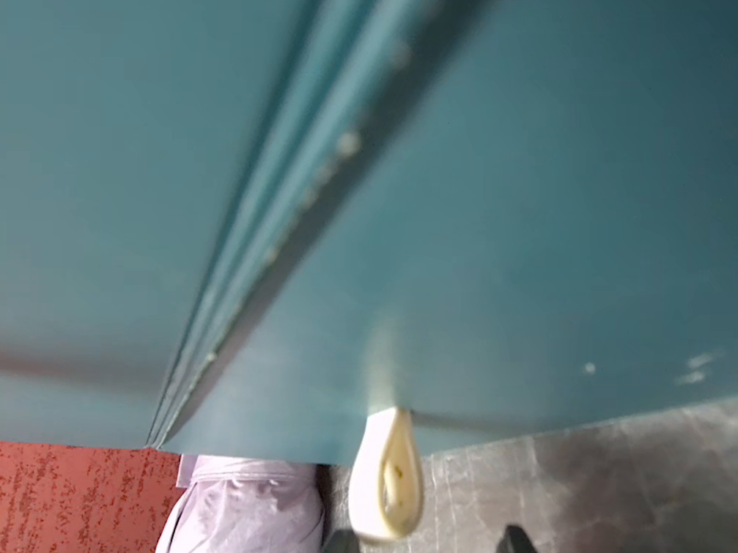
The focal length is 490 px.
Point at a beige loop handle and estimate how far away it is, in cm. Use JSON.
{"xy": [387, 476], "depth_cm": 9.6}
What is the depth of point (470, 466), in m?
0.13
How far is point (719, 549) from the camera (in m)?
0.07
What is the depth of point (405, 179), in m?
0.04
